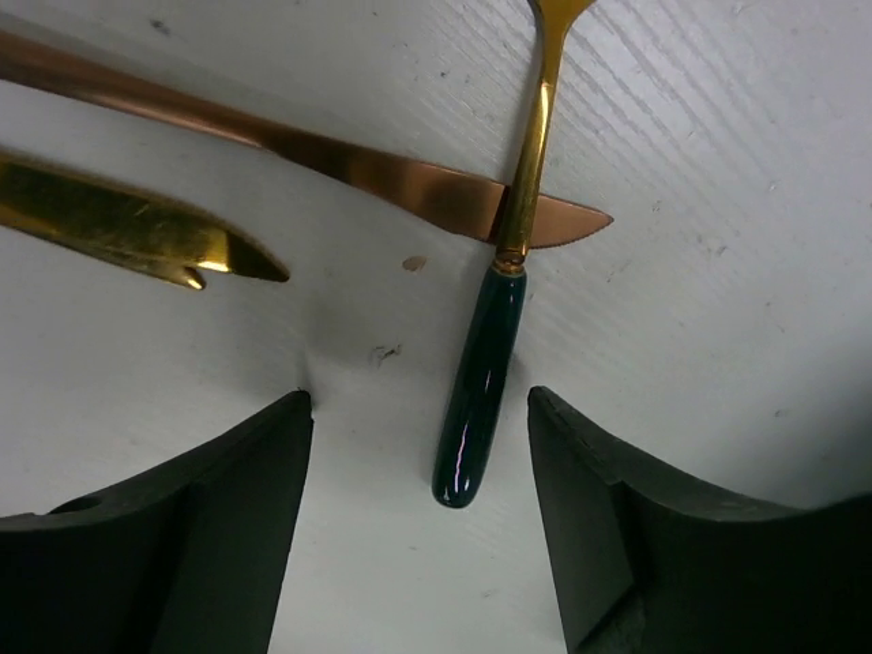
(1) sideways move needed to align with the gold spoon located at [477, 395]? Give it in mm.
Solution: right by 15 mm
